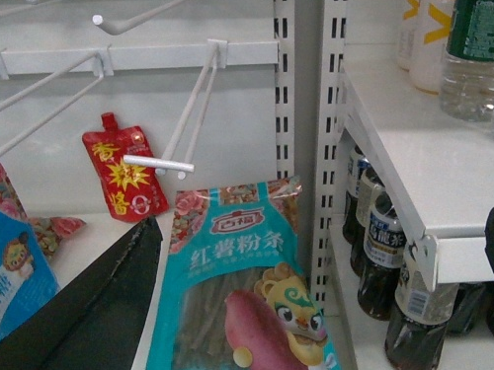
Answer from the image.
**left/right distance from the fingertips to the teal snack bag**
It comes to 5.4 cm to the left.

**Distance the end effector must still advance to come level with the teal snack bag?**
Close to 21.9 cm.

